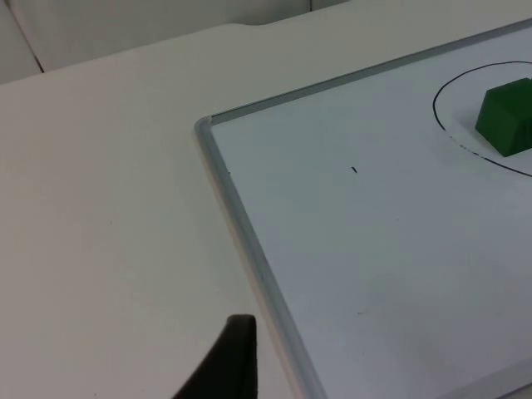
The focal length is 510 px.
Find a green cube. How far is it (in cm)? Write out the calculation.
Pixel: (505, 115)
Opposite edges: (503, 85), (503, 155)
Size in the image = 155 - 85 = 70 px
Real size ≈ 6.9 cm
Distance from the camera = focal length × real size / size in the image = 510 × 6.9 / 70 = 50.3 cm
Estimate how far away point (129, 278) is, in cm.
46.5
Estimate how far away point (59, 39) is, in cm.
69.4
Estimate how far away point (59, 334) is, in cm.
43.3
